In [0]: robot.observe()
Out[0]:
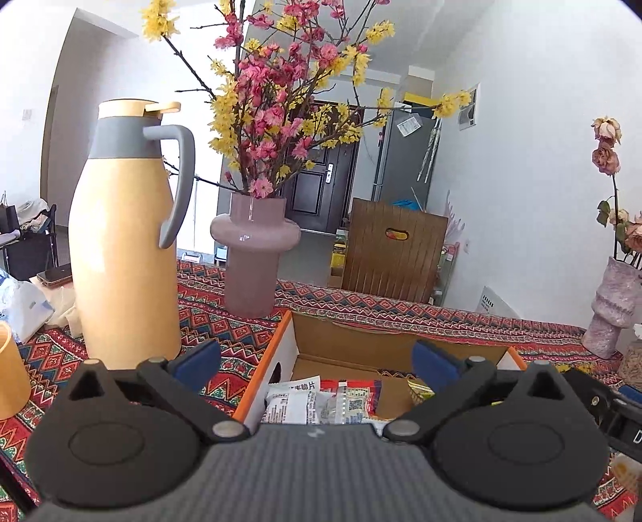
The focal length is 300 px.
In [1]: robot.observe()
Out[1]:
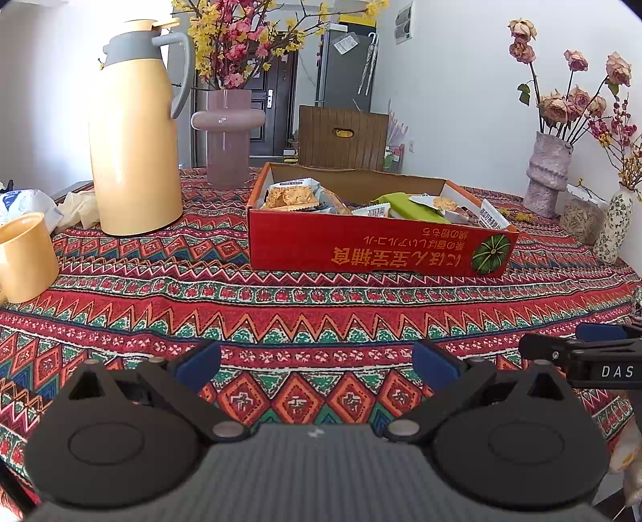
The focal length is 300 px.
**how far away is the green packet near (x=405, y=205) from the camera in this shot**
37.3 centimetres.

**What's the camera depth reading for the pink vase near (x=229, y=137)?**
51.2 centimetres.

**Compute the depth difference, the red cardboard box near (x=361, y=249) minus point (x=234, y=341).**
8.1 centimetres.

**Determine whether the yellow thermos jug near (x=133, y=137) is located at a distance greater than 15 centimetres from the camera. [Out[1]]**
Yes.

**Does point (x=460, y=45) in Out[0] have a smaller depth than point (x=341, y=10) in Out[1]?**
Yes.

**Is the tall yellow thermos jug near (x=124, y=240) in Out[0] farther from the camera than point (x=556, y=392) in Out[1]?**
Yes.

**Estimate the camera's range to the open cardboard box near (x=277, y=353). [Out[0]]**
30.8 centimetres.

